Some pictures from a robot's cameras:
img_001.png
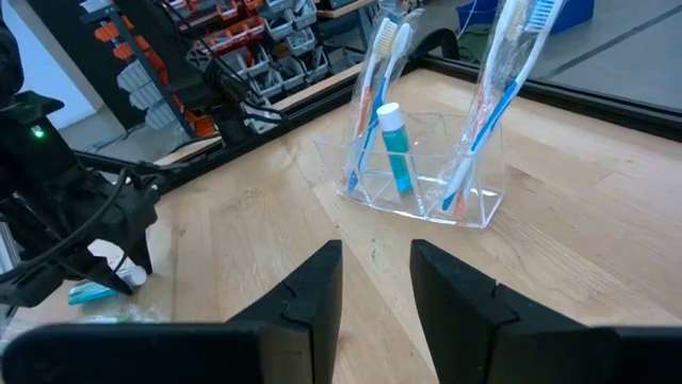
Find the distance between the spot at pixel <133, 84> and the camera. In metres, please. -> 2.41 m
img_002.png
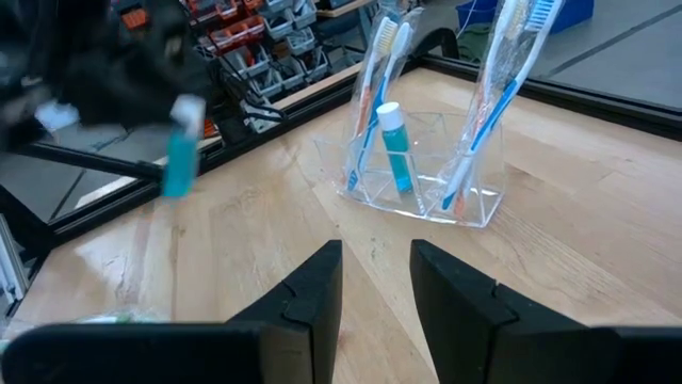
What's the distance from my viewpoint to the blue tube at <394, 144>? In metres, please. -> 0.33 m
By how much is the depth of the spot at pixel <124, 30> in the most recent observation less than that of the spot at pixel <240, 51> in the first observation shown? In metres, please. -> 1.81 m
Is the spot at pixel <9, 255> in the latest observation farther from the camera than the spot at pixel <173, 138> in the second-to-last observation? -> no
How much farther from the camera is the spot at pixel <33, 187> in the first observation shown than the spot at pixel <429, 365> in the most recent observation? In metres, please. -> 0.07 m
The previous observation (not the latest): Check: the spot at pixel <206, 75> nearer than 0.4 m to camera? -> no
